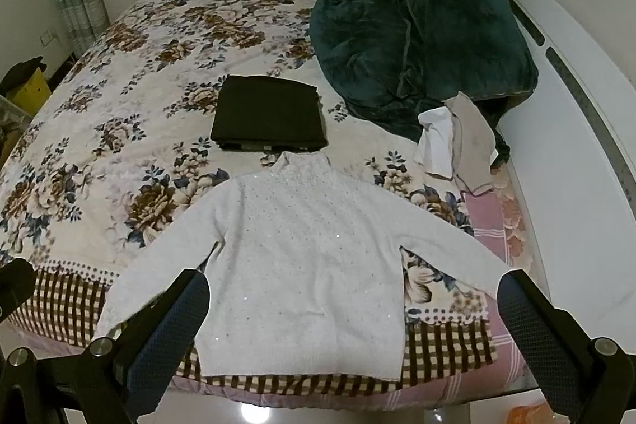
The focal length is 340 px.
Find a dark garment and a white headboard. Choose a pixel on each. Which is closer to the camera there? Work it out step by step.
Dark garment: at (261, 112), depth: about 93.4 cm
White headboard: at (628, 243), depth: about 52.7 cm
Compare the depths: 52.7 < 93.4
Answer: white headboard
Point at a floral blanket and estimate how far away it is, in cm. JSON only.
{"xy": [118, 152], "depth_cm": 88.2}
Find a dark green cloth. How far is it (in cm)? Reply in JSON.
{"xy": [410, 31], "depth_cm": 106.2}
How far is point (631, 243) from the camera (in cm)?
51.8
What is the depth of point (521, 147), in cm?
98.9
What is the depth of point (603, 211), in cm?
61.9
